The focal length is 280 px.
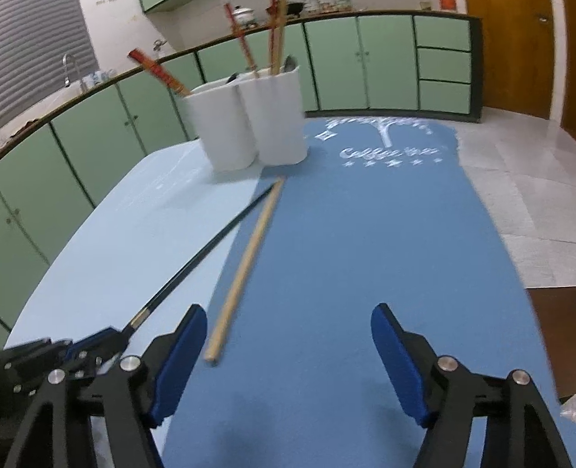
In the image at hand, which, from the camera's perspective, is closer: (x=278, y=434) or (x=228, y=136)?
(x=278, y=434)

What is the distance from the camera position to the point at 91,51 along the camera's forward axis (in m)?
1.401

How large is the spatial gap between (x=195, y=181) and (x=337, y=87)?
1.738 m

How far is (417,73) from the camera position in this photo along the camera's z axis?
1.458 m

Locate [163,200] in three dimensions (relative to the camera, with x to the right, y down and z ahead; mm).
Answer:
(-175, -47, 362)

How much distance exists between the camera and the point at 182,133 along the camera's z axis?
6.212 ft

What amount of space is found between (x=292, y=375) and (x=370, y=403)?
5.1 centimetres

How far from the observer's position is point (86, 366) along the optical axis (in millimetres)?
132

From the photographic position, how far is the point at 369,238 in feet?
0.757

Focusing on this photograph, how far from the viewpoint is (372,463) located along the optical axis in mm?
105

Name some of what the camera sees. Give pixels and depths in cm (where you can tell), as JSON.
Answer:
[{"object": "brown stool", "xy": [569, 341]}, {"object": "dark blue cloth", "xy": [357, 259], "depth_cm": 21.6}, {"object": "black chopstick", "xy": [198, 259], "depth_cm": 25.2}, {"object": "tan chopstick", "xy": [246, 268], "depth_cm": 23.0}]

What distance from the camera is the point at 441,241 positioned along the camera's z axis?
0.210 meters

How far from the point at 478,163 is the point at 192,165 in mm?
1377

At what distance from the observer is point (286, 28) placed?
1534 mm

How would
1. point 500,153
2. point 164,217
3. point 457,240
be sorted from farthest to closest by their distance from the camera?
point 500,153 → point 164,217 → point 457,240

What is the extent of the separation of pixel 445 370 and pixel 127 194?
1.599ft

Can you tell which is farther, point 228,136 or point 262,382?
point 228,136

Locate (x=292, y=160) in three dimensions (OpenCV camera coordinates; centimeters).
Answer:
(0.6, -9.6, 35.5)
